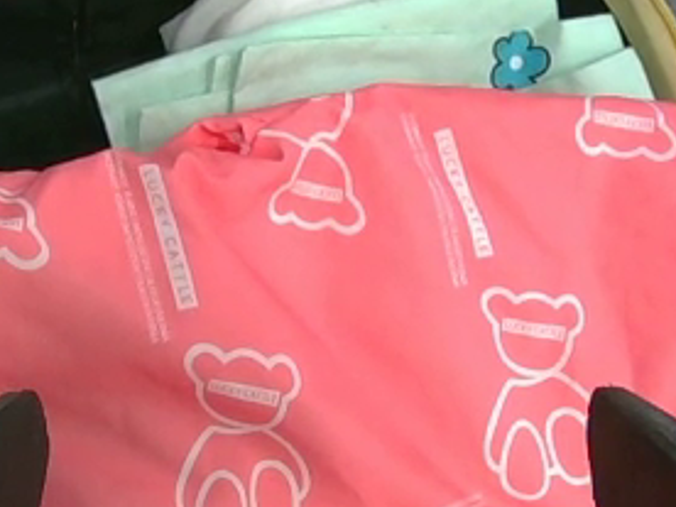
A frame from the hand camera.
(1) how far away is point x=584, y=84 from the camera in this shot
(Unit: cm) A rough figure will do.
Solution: 35cm
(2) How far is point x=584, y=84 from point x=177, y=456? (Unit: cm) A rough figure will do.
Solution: 20cm
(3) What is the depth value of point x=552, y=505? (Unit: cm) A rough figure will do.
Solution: 30cm
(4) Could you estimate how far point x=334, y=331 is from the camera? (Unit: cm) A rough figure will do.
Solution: 28cm
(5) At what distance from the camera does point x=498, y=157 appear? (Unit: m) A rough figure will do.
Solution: 0.30m
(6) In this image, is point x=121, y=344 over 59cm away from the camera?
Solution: Nope
